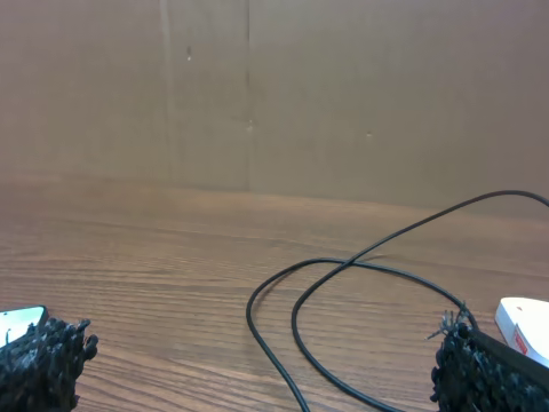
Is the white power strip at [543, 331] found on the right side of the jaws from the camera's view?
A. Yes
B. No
A. Yes
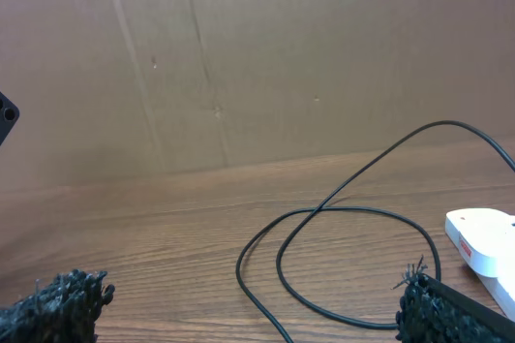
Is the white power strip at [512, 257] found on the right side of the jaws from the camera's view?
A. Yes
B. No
A. Yes
